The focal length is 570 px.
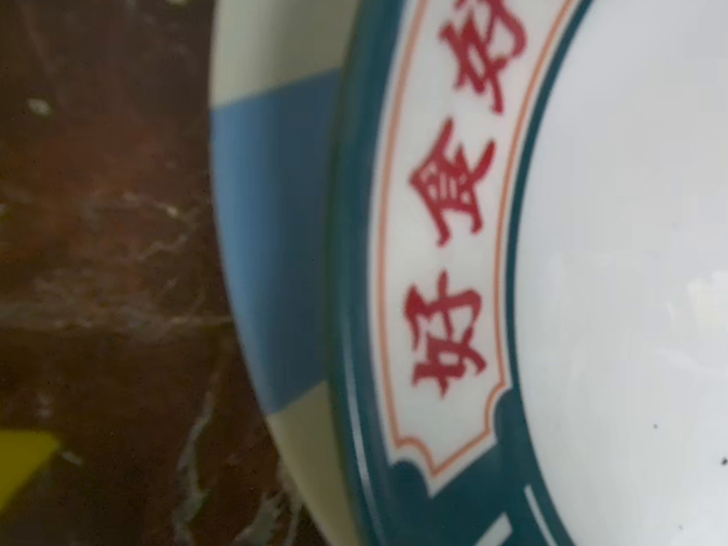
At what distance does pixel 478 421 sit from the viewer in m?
0.078

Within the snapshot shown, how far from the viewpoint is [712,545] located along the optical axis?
0.093 meters

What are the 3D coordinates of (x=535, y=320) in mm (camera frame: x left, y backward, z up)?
(-26, -83, -7)

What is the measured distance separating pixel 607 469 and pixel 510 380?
26 millimetres

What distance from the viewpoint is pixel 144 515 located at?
10.1 cm

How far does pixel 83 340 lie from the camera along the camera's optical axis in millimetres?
99

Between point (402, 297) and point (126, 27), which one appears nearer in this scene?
point (402, 297)

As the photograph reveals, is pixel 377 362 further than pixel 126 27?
No

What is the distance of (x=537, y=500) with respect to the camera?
83mm

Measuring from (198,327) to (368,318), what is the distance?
4.1 centimetres

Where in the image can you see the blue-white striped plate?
[267, 240]

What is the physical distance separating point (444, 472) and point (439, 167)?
37 millimetres

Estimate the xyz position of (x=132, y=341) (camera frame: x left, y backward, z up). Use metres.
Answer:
(0.033, -0.100, -0.011)

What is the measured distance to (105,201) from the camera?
99 millimetres

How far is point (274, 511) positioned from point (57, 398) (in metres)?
0.035

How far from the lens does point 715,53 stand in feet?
0.278

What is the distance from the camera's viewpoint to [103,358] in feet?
0.326
